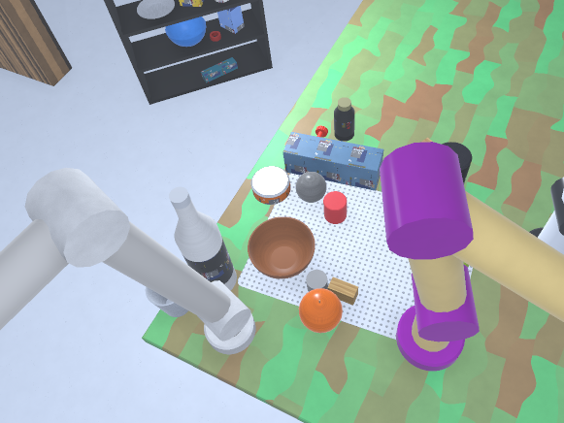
Q: What depth does the camera see the cylinder seen at <316, 279> at?
[A] 0.991 metres
[B] 0.486 metres
A: A
Q: In this image, is the spot at pixel <205, 328> over 0.6 metres away from the camera?
[A] No
[B] Yes
A: B
Q: How far away from the viewer does the ball seen at <311, 186> sit?
[A] 1.077 metres
[B] 0.501 metres
A: A
